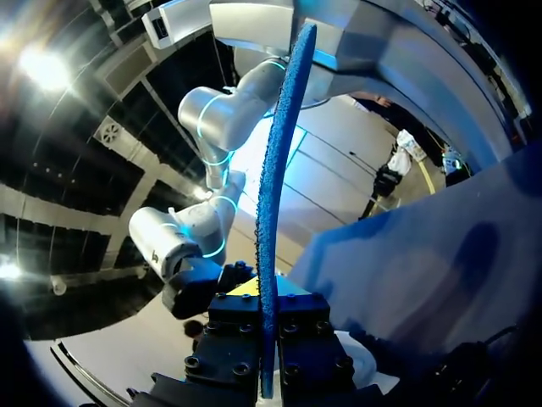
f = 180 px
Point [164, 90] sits 2.96 m from the camera.
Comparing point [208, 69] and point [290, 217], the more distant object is point [208, 69].
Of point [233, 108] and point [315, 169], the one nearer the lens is point [233, 108].
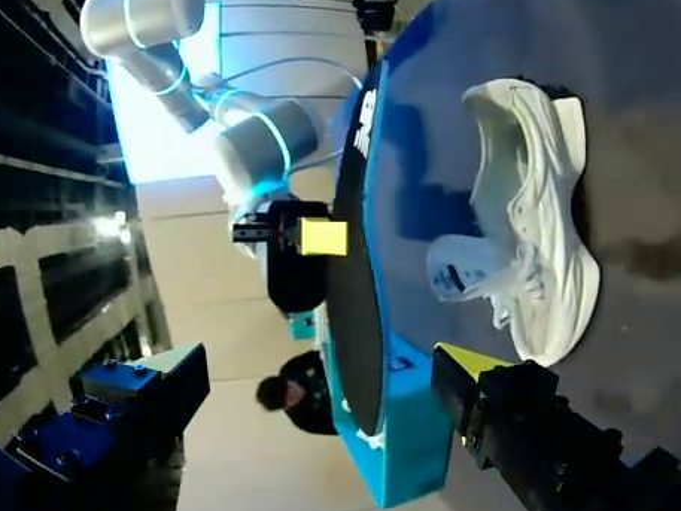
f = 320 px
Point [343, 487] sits 1.79 m from the camera.
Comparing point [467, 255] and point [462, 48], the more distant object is point [462, 48].
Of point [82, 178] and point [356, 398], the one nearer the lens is point [356, 398].
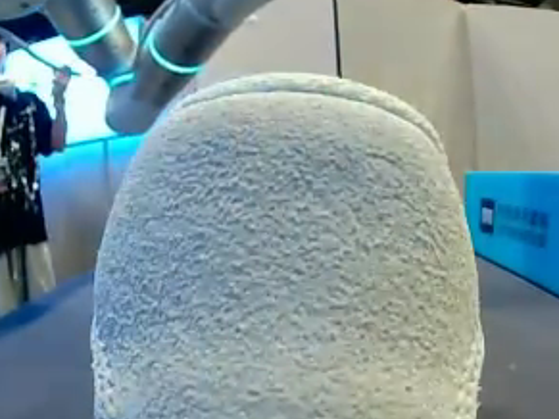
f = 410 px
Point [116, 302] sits 0.06 m from the camera.
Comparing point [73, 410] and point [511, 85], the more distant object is point [511, 85].
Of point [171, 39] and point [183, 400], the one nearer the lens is point [183, 400].
